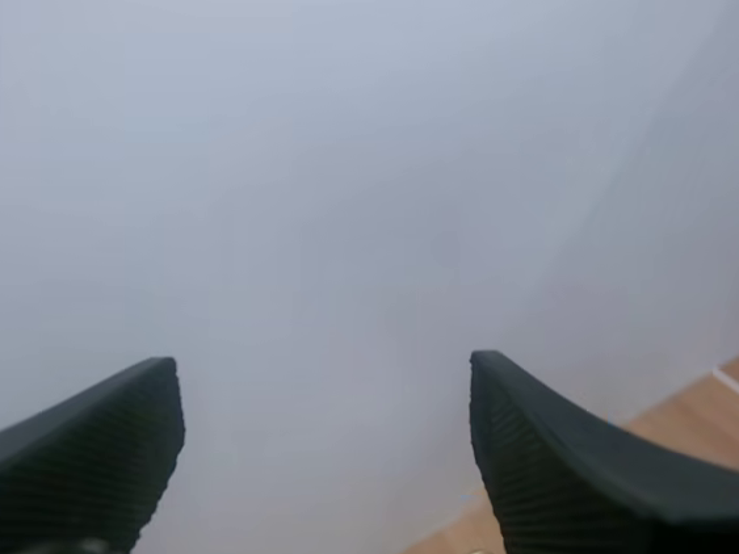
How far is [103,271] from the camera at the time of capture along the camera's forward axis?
355 millimetres

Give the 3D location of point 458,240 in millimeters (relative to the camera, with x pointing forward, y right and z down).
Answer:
(438, 77, -31)

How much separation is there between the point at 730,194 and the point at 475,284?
0.304m

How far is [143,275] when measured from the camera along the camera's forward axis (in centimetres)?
36.6

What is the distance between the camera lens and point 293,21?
32.4 cm

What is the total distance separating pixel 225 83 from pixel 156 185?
82 mm

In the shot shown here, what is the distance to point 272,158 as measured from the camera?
14.09 inches

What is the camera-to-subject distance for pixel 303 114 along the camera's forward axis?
1.153 ft

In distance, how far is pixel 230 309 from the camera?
0.400 metres

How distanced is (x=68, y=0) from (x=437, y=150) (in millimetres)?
254

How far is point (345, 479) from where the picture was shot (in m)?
0.532

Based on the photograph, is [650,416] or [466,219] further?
[650,416]

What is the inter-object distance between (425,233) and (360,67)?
0.142 metres

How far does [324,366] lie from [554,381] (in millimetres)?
271

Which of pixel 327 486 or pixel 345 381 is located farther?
pixel 327 486

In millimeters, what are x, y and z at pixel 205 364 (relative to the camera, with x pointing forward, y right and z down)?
(415, -131, 70)

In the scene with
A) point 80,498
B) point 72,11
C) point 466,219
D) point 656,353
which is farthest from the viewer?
point 656,353

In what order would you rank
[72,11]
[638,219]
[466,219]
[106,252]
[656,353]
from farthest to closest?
[656,353] > [638,219] > [466,219] > [106,252] > [72,11]

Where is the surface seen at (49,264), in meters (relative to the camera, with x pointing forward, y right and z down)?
(0.343, -0.212, -0.008)

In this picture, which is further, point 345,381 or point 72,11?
point 345,381

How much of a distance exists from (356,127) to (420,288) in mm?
153

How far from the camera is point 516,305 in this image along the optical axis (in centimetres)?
49.5

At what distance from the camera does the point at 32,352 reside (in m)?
0.365
